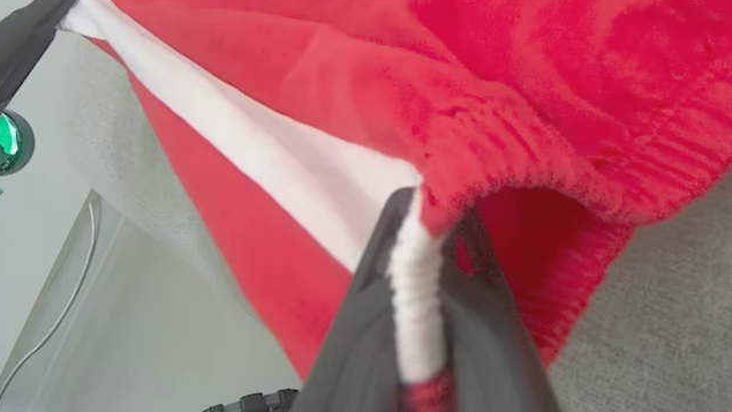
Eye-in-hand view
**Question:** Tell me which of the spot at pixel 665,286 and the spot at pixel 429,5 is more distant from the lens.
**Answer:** The spot at pixel 429,5.

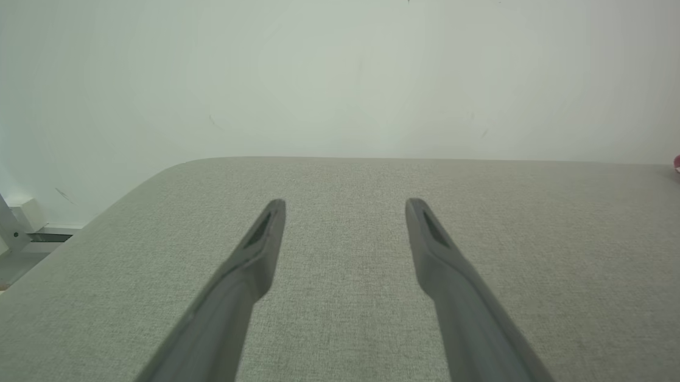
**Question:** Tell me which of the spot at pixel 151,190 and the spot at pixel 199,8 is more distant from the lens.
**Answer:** The spot at pixel 199,8.

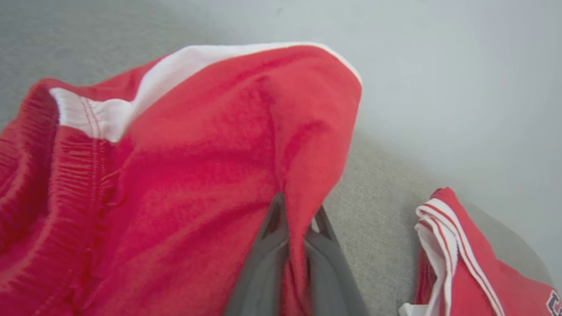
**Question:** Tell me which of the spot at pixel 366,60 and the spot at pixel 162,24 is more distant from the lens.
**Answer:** The spot at pixel 366,60.

